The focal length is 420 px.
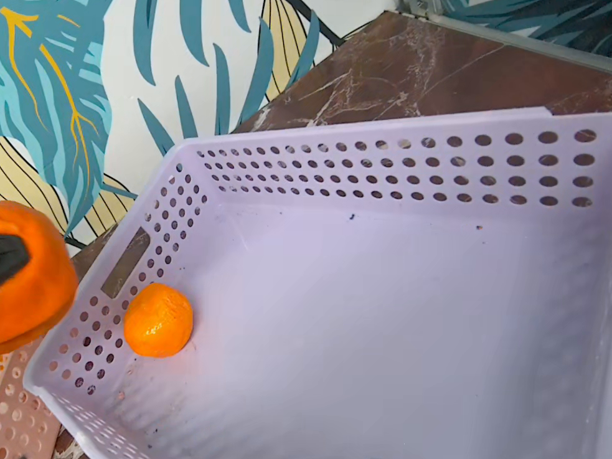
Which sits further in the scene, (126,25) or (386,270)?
(126,25)

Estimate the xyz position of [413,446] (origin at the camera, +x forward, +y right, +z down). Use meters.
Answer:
(0.256, 0.056, 0.114)

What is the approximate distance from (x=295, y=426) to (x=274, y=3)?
45.2 centimetres

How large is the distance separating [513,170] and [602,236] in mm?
59

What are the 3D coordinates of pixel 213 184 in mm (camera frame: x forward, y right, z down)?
(435, -100, -44)

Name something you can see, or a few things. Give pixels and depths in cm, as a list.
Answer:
- purple basket (381, 162): 32.8 cm

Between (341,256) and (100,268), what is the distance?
20.4 cm

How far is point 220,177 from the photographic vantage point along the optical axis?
420 mm

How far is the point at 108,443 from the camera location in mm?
251

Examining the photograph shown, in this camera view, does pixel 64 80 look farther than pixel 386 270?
Yes

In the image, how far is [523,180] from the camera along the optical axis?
0.299m

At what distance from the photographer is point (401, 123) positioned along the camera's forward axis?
300 millimetres

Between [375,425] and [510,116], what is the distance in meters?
0.180

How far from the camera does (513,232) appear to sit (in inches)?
12.56

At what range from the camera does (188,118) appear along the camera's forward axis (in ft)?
1.774

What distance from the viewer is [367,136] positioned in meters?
0.314

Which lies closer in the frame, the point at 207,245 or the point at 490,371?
the point at 490,371

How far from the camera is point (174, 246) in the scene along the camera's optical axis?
40.5 cm
